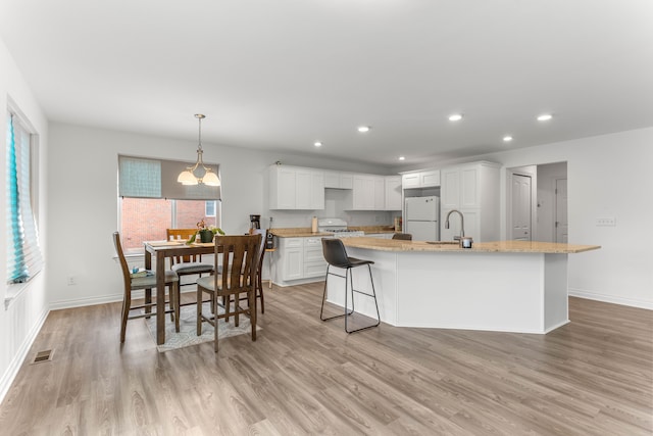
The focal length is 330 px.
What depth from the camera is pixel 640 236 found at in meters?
4.48

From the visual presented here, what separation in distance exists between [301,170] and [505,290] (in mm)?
3925

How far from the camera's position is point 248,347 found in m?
3.04

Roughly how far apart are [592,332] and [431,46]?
3.31 metres

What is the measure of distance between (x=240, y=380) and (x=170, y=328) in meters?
1.50

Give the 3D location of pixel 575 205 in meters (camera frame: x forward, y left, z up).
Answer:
(5.08, -3.83, 0.19)

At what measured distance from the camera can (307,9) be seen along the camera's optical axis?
6.31 ft

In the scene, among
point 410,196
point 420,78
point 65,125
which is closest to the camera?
point 420,78

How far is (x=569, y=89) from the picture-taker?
307 centimetres

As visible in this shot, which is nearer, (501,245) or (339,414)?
(339,414)

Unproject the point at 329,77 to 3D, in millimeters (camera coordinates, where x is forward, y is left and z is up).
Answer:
(2867, -22, 1221)

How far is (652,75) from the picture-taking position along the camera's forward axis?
109 inches

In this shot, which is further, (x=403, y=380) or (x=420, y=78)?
(x=420, y=78)

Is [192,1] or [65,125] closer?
[192,1]

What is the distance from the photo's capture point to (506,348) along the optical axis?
298 cm

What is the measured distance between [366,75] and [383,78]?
0.16 m

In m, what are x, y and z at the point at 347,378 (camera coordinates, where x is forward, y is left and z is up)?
(2.47, -0.16, -1.19)

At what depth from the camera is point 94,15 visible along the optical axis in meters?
1.99

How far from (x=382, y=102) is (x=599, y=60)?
1.79m

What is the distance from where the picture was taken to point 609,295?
471 centimetres

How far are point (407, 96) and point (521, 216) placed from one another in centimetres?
435

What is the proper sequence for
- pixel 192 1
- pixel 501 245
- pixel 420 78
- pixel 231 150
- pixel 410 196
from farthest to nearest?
pixel 410 196
pixel 231 150
pixel 501 245
pixel 420 78
pixel 192 1

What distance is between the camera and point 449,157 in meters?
6.69
